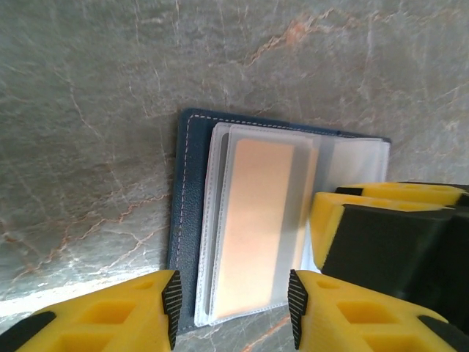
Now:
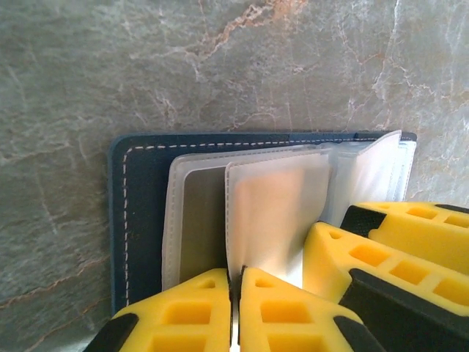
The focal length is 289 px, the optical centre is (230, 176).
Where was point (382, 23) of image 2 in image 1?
[359, 47]
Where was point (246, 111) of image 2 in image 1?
[271, 101]
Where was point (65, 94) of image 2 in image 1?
[177, 84]
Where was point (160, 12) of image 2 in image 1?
[224, 42]
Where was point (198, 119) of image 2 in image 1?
[242, 103]
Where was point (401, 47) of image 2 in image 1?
[377, 62]
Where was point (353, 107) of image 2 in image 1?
[344, 103]
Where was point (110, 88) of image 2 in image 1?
[197, 81]
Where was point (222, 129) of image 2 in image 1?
[256, 111]
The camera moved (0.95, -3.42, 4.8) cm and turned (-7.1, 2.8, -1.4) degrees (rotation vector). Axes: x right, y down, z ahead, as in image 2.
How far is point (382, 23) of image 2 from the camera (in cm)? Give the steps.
Match in image 1: (359, 47)
Lens distortion: small
Without the rotation = (359, 47) rotated by (7.1, -2.8, 1.4) degrees = (354, 8)
Disparity in x = 354 - 382 = -28 px
Pixels from centre = 354 - 230 = 124 px
Depth = (focal length · move right - pixels from centre · move ahead) / disparity = (289 · 0.95 - 124 · 4.8) / (-28) = (274.55 - 595.2) / (-28) = -320.65 / (-28) = 11.5 cm
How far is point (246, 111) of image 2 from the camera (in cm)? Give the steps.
Match in image 1: (271, 101)
Lens distortion: small
Without the rotation = (271, 101) rotated by (7.1, -2.8, 1.4) degrees = (260, 63)
Disparity in y = 63 - 111 = -48 px
Pixels from centre = 63 - 176 = -113 px
Depth = (focal length · move down - pixels from centre · move ahead) / disparity = (289 · (-3.42) - (-113) · 4.8) / (-48) = (-988.38 - (-542.4)) / (-48) = -445.98 / (-48) = 9.3 cm
